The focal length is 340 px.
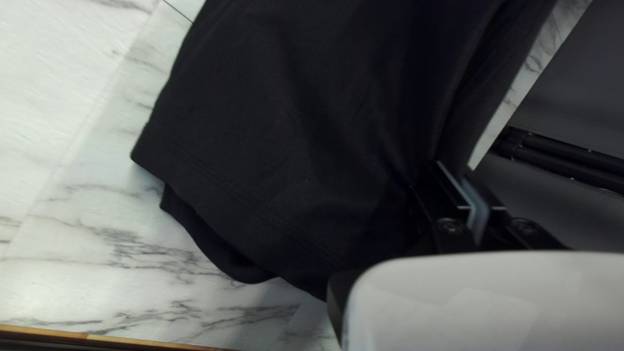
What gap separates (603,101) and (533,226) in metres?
0.494

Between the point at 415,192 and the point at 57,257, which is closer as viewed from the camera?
the point at 415,192

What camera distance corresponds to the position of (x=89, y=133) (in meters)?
0.247

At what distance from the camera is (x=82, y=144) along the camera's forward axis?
248 mm

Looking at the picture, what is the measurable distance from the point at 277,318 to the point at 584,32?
60.6cm

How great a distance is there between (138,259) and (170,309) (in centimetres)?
7.1

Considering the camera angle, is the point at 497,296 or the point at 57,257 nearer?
the point at 497,296

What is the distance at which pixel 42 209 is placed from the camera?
0.823 ft

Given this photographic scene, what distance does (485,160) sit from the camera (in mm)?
528

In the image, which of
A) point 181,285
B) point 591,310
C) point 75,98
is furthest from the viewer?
point 181,285

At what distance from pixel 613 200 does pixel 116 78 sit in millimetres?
544

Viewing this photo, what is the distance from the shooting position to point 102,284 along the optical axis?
11.64 inches

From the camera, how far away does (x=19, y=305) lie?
0.268 metres

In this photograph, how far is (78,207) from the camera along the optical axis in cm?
26.3

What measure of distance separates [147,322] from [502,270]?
345 mm

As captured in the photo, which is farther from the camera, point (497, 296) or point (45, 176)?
point (45, 176)

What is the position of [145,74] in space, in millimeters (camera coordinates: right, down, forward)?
(-114, -75, 251)

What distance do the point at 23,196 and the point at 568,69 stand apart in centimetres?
67.1

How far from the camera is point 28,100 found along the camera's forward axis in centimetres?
22.3

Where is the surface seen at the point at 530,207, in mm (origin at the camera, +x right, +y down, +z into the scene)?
(313, 41, 470)

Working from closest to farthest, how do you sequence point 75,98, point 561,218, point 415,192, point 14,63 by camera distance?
point 415,192
point 14,63
point 75,98
point 561,218

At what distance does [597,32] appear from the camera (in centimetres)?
50.0

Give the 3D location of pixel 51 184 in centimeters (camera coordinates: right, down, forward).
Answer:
(-18.1, 0.5, 24.8)
